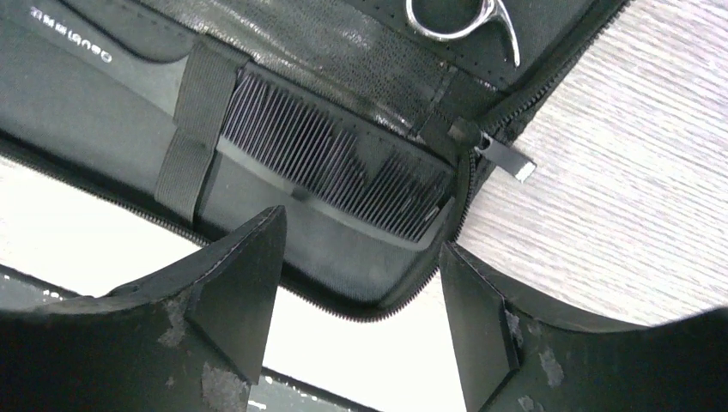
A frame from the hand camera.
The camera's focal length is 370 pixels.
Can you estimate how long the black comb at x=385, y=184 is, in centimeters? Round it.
9 cm

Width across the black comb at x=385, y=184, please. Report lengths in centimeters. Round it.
4 cm

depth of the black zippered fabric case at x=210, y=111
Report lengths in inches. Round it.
6 in

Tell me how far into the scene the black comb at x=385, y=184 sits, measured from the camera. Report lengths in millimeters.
146 mm

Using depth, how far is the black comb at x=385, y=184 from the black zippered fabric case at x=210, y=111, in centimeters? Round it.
7 cm

